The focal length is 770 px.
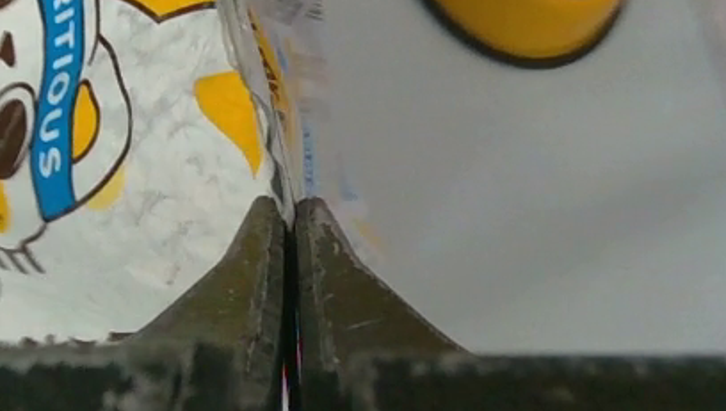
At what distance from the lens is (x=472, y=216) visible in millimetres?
492

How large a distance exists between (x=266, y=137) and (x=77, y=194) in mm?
63

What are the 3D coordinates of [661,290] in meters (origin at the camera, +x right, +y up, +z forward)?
(0.205, -0.058, 0.561)

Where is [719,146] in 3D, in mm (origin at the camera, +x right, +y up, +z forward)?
(273, 47, 614)

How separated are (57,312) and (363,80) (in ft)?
0.958

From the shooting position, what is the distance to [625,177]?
56.0cm

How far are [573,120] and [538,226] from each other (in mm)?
85

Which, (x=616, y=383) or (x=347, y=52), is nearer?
(x=616, y=383)

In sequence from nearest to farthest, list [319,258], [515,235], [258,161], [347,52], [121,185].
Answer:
[319,258] < [258,161] < [121,185] < [347,52] < [515,235]

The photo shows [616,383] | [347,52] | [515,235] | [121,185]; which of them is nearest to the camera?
[616,383]

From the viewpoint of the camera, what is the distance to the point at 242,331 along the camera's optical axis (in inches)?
3.38

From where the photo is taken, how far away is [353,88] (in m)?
0.462

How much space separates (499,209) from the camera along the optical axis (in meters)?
0.502

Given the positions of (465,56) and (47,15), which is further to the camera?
(465,56)

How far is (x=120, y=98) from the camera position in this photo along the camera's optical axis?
7.13 inches

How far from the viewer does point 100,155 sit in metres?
0.185

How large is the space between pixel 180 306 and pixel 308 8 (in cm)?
23.9

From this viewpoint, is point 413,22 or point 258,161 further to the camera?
point 413,22

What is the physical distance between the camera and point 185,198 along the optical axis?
0.173 meters

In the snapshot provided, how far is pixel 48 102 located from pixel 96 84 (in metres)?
0.019

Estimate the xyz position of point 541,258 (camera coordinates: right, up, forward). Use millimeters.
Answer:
(114, -33, 514)

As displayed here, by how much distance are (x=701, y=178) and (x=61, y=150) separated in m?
0.524

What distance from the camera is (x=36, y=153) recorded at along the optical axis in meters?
0.198
